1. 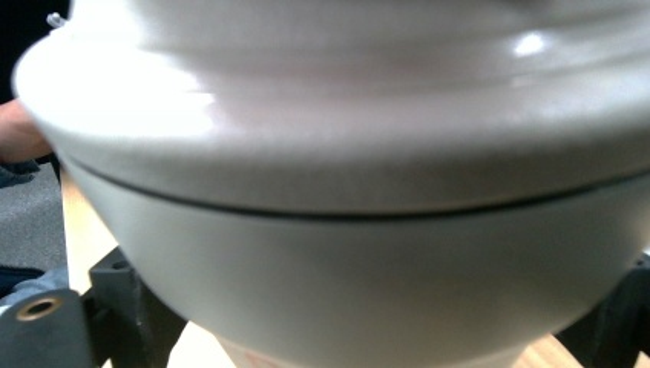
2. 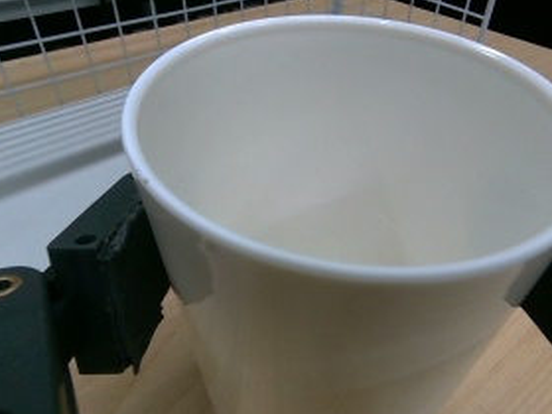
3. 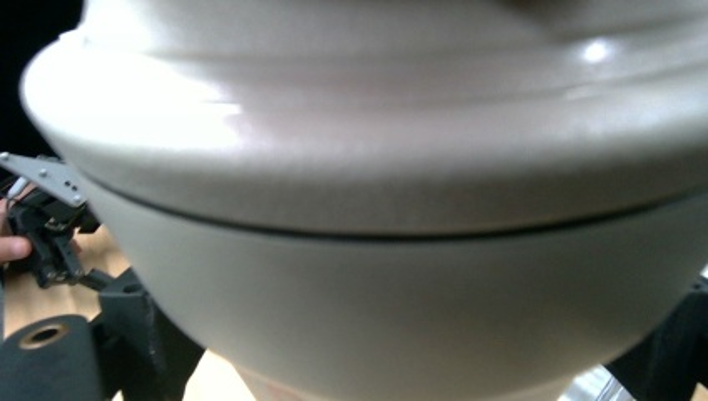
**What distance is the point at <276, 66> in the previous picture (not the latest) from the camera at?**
It's about 10.7 centimetres away.

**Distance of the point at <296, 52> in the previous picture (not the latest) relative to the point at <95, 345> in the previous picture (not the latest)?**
Close to 8.0 centimetres.

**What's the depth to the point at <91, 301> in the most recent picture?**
38.1 centimetres, roughly.

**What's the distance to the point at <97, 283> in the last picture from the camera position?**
Somewhere near 37.4 centimetres.

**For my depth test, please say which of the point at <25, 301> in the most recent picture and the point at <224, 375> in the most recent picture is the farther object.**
It would be the point at <25, 301> in the most recent picture.

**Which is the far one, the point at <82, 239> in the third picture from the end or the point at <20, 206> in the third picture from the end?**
I'd go with the point at <20, 206> in the third picture from the end.

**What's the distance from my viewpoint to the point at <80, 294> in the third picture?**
Somewhere near 38.7 centimetres.

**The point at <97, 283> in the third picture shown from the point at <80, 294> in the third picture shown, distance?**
I get 3.4 centimetres.

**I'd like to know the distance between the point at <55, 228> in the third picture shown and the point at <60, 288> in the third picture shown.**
roughly 7.8 centimetres

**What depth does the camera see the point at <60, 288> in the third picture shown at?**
Roughly 39.4 centimetres from the viewpoint.

